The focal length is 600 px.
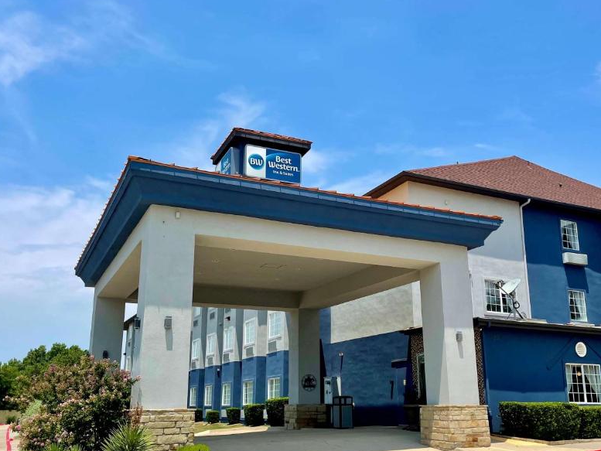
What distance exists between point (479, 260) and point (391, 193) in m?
4.88

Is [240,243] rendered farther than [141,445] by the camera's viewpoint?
Yes

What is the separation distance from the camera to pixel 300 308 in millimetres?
24538

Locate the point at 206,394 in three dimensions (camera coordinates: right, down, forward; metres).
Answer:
(-7.26, 12.98, 45.84)

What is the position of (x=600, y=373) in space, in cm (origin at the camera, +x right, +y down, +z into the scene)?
(1141, 561, 2229)

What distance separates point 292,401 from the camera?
2424cm

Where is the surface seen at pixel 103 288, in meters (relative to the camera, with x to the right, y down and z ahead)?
(-6.55, 2.09, 20.05)

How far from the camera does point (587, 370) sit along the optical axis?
72.6 ft

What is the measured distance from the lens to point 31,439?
12.4 metres

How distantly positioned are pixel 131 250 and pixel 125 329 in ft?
29.2

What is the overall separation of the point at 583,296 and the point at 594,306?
29.1 inches

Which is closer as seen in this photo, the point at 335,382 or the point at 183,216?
the point at 183,216

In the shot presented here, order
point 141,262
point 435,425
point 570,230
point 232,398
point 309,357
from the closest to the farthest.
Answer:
1. point 141,262
2. point 435,425
3. point 309,357
4. point 570,230
5. point 232,398

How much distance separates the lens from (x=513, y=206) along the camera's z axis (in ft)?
91.9

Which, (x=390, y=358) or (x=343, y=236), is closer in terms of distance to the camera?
(x=343, y=236)

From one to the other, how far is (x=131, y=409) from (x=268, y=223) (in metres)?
5.37

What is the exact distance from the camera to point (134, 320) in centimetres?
1423

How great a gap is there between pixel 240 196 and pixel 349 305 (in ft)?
53.0

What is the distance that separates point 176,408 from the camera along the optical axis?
12.7 metres

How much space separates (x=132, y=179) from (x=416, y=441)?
1088cm

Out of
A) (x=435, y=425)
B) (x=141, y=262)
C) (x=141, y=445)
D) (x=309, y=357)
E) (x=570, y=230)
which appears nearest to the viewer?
(x=141, y=445)

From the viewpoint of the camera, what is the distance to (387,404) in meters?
25.0

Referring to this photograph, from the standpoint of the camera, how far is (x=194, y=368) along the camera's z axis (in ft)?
160
